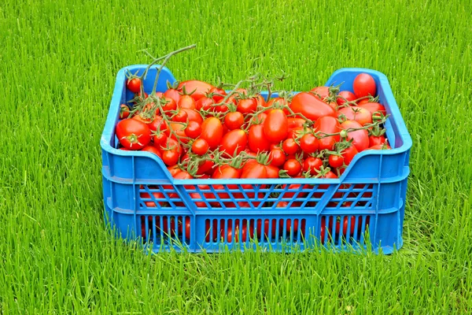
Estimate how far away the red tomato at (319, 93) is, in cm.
315.0
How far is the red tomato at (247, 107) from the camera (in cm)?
291.6
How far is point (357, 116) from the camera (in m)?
2.971
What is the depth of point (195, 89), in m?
3.186
